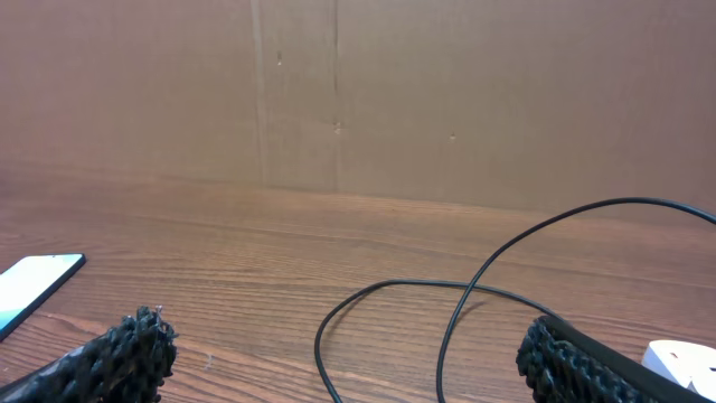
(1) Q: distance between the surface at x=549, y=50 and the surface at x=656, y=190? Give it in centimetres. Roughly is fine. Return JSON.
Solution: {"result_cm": 27}
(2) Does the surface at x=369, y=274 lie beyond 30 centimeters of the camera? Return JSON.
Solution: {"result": true}
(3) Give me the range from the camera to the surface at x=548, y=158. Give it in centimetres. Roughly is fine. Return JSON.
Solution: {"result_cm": 56}
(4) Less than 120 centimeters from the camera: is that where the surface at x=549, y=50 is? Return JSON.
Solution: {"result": true}
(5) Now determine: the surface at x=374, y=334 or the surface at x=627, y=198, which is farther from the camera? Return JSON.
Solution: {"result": "surface at x=627, y=198"}
